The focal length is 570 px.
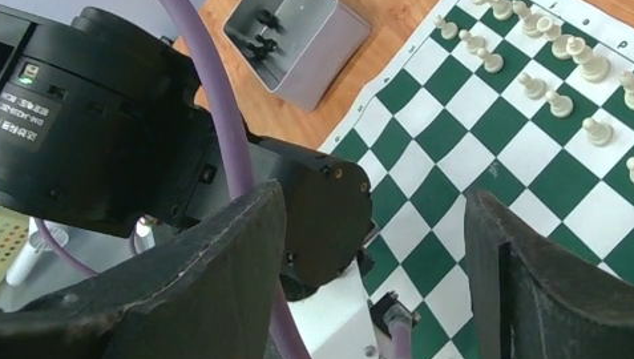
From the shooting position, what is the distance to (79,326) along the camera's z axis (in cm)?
6.1

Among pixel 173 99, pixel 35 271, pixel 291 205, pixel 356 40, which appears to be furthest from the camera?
pixel 35 271

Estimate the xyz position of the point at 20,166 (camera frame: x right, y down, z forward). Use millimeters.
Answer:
(-109, -6, 228)

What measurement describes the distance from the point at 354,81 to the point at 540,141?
0.226 metres

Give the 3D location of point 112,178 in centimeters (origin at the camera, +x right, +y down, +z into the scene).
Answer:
(-8.2, -0.1, 24.5)

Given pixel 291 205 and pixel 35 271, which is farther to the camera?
pixel 35 271

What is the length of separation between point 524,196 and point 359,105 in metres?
0.205

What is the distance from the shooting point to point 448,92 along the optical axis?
0.465 meters

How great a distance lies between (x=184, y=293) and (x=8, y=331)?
1.49 inches

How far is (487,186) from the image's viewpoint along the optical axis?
407 mm

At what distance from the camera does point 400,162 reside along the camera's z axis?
1.568 feet

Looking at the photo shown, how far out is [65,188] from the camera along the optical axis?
232 mm

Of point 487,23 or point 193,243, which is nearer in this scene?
point 193,243

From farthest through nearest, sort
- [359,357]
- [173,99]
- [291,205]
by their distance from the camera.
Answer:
[359,357], [173,99], [291,205]

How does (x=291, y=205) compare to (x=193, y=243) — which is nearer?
(x=193, y=243)

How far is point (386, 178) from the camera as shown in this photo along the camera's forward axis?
1.596 ft

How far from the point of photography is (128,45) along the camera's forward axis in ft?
0.794

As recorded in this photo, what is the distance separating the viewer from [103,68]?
23.1cm

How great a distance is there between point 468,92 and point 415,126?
0.055 meters

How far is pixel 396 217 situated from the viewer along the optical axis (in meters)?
0.462

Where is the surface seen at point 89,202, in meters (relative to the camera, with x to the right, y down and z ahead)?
(-0.088, 0.008, 0.240)

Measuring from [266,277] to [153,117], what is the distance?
0.143 meters
